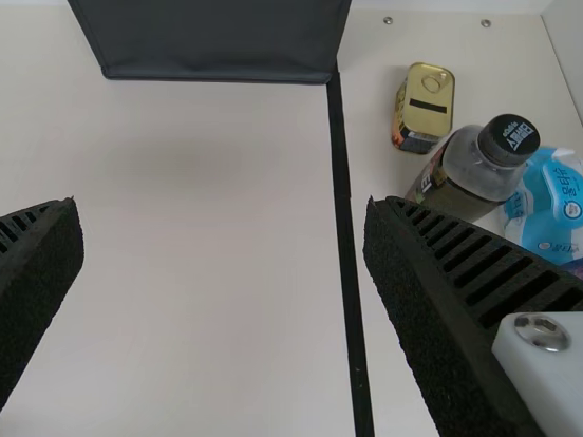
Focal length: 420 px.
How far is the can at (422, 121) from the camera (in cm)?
51.3
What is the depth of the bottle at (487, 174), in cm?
34.3
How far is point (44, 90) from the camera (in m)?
0.536
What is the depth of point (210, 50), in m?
0.499
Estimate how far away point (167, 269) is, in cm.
43.9
